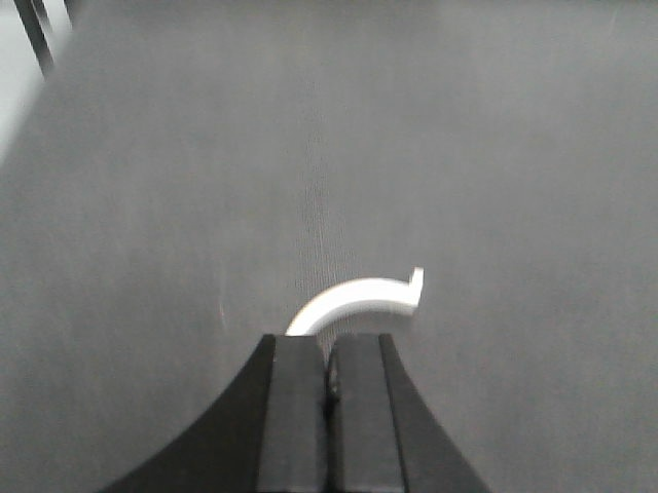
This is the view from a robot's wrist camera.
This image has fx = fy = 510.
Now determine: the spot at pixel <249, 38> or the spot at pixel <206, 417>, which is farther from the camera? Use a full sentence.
Measured from the camera, the farther of the spot at pixel <249, 38> and the spot at pixel <206, 417> is the spot at pixel <249, 38>.
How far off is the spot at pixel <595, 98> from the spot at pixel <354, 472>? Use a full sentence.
distance from the spot at pixel <354, 472> to the spot at pixel <595, 98> is roughly 67.2 centimetres
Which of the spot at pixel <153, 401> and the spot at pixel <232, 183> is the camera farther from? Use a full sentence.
Between the spot at pixel <153, 401> and the spot at pixel <232, 183>, the object deeper in the scene is the spot at pixel <232, 183>.
